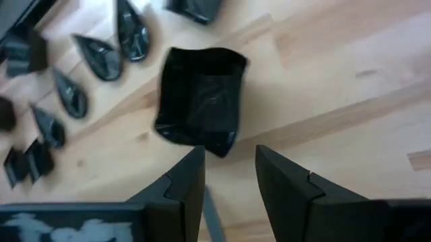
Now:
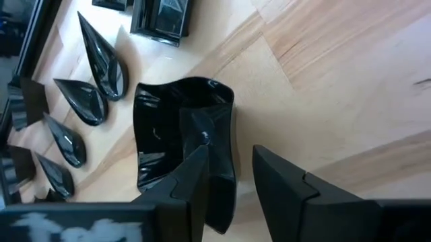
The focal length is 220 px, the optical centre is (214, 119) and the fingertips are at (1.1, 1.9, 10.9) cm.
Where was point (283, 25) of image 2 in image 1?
[287, 26]
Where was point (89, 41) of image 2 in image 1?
[120, 7]
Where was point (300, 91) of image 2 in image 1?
[289, 72]
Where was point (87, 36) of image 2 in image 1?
[120, 3]
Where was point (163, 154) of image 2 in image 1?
[175, 110]
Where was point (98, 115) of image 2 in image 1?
[112, 72]
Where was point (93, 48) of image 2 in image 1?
[122, 14]
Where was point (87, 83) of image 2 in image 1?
[105, 42]
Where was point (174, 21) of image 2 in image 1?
[204, 7]
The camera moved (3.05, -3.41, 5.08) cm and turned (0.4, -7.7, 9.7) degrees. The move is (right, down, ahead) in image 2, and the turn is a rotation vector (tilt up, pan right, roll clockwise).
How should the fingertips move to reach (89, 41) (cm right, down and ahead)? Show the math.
Match in image 1: (120, 7)
Lens distortion: small
With the camera's turn undone = (120, 7) rotated by (-0.4, 7.7, -9.7) degrees = (137, 29)
Parallax in x = 137 - 89 = 48 px
Pixels from centre = 137 - 214 = -77 px
Depth = (focal length * move right - pixels from centre * move ahead) / parallax = (220 * 3.05 - (-77) * 5.08) / 48 = (671 - (-391.16)) / 48 = 1062.16 / 48 = 22.1 cm
Right of the camera: about -12.7 cm
Down from the camera: about -8.0 cm
From the fingertips = (right, down, depth) - fingertips = (-12.7, -8.0, 22.1) - (1.1, 1.9, 10.9) = (-13.8, -9.9, 11.2) cm
Would the fingertips close on that exact spot? no
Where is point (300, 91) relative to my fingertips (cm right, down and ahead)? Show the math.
Match in image 1: (289, 72)
Lens distortion: small
With the camera's turn undone = (289, 72) rotated by (-0.4, 7.7, -9.7) degrees = (314, 56)
Parallax in y = 56 - 91 = -35 px
Pixels from centre = 56 - 119 = -63 px
Depth = (focal length * move down - pixels from centre * move ahead) / parallax = (220 * (-3.41) - (-63) * 5.08) / (-35) = (-750.2 - (-320.04)) / (-35) = -430.16 / (-35) = 12.3 cm
Right of the camera = (x - centre x) * depth / focal length = (300 - 214) * 12.3 / 220 = 4.8 cm
Down from the camera = (y - centre y) * depth / focal length = (91 - 119) * 12.3 / 220 = -1.6 cm
From the fingertips = (right, down, depth) - fingertips = (4.8, -1.6, 12.3) - (1.1, 1.9, 10.9) = (3.7, -3.5, 1.4) cm
Would the fingertips close on that exact spot? no
